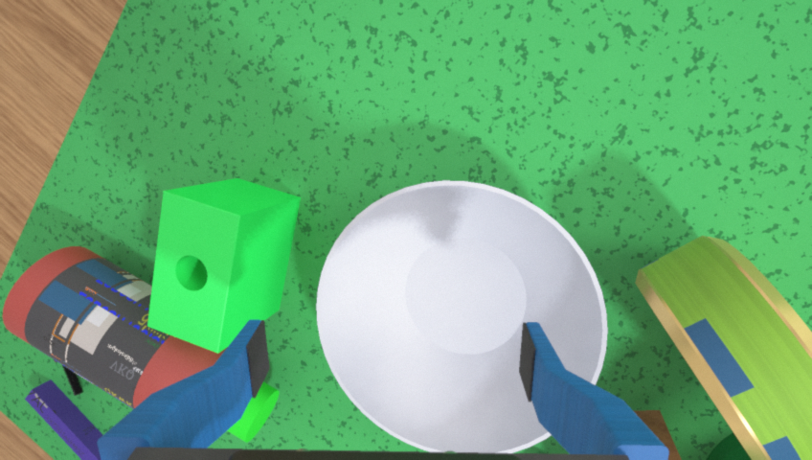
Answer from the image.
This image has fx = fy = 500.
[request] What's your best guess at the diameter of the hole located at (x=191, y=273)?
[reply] about 1.7 cm
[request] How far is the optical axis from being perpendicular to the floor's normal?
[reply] about 72°
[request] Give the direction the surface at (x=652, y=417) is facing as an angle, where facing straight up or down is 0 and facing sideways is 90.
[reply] about 90°
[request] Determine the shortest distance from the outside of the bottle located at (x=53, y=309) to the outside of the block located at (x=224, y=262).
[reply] about 0.7 cm
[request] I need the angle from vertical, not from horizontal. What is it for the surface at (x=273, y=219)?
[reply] about 0°
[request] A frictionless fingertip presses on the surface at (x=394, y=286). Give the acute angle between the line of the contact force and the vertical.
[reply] about 37°
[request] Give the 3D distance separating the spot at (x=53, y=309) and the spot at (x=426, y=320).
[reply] about 19.3 cm
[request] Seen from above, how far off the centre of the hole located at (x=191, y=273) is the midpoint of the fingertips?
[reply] about 10.3 cm
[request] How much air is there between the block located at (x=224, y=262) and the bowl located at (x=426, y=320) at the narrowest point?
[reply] about 3.6 cm
